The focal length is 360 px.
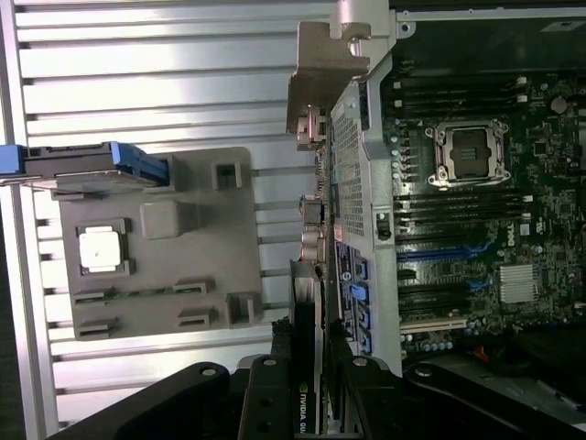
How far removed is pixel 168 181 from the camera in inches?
14.95

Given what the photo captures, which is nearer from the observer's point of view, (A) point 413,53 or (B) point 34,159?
(B) point 34,159

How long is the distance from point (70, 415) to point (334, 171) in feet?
1.384

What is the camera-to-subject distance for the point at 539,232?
17.04 inches

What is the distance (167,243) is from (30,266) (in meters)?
0.160

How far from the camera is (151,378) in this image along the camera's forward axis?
42.6 cm

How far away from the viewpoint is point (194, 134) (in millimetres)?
419

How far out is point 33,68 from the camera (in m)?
0.406

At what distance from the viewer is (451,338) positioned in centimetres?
43.0

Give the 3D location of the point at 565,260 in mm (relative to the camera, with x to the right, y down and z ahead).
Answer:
(335, 45, 437)

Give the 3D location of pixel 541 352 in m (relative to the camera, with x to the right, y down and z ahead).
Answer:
(0.255, 0.131, 0.365)

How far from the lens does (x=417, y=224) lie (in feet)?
1.374

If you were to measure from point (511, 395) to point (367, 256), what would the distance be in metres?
0.209

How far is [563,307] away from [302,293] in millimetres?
450

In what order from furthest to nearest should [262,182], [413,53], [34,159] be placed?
[262,182]
[413,53]
[34,159]

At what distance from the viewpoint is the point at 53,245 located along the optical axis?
1.357ft

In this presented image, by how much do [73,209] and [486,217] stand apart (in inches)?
18.84

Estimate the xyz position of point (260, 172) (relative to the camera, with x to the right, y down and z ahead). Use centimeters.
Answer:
(-3.8, -6.1, 42.7)

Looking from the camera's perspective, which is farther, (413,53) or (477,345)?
(477,345)

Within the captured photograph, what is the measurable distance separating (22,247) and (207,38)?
322mm

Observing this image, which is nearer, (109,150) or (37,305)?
(109,150)

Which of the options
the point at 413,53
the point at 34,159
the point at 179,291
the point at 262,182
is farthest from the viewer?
the point at 262,182

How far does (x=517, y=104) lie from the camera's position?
41.6cm
